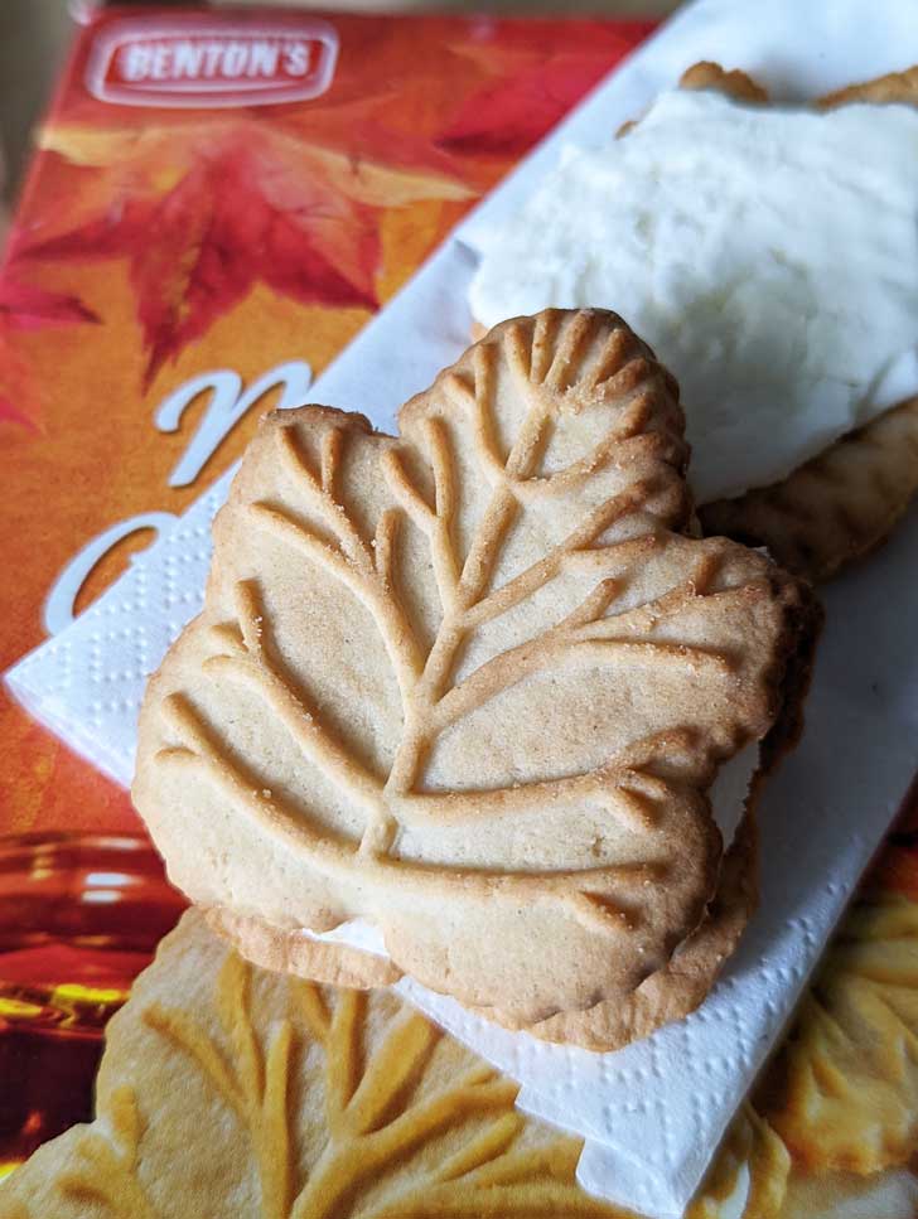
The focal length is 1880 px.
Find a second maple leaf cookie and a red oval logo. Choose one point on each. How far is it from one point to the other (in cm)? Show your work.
Second maple leaf cookie: pixel (472, 688), depth: about 14.9 cm
Red oval logo: pixel (212, 63), depth: about 24.5 cm
Difference in the image plane: about 8.4 cm
Depth difference = 24.5 - 14.9 = 9.6 cm
Total distance = sqrt(difference in the image plane^2 + depth difference^2) = sqrt(8.4^2 + 9.6^2) = 12.8 cm
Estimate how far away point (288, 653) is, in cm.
15.4
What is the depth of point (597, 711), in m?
0.15
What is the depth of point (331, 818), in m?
0.15
